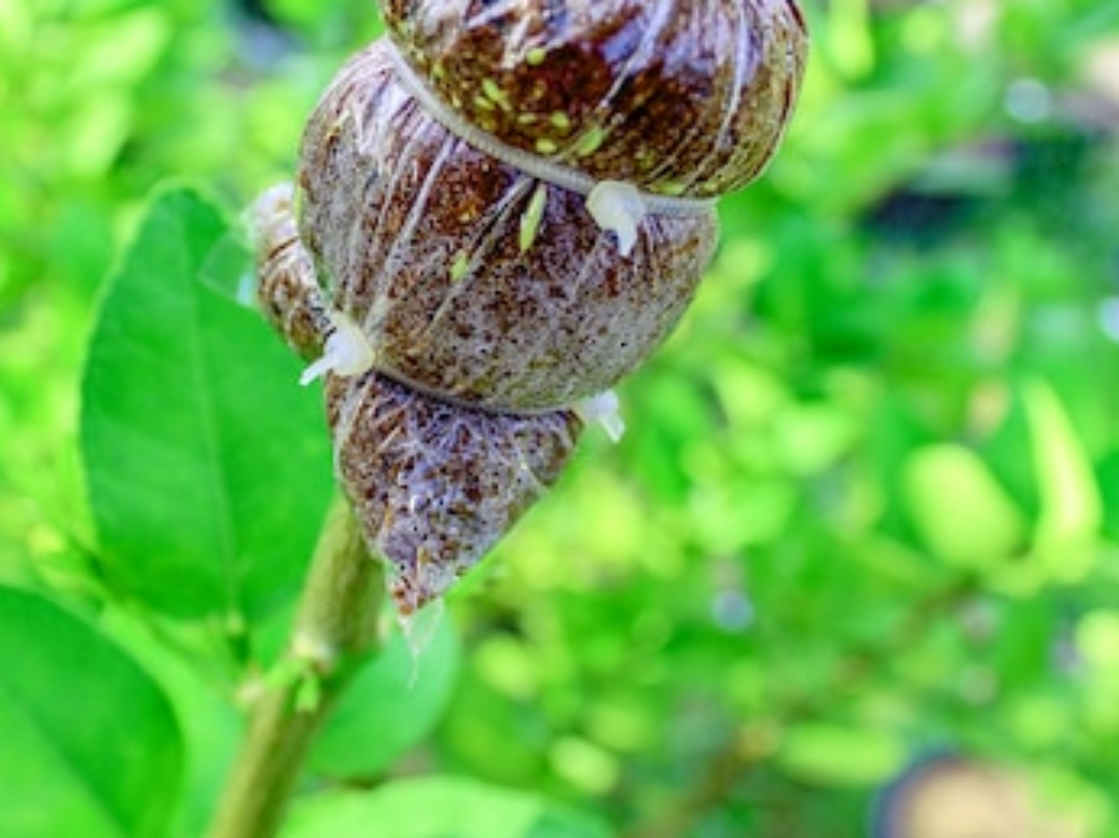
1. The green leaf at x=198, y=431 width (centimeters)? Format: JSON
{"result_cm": 3.7}
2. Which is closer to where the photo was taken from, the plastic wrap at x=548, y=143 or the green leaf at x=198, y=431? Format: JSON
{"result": "plastic wrap"}
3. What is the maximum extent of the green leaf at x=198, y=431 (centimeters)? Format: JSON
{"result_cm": 6.8}
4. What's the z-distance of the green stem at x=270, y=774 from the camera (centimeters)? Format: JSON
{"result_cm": 42.4}
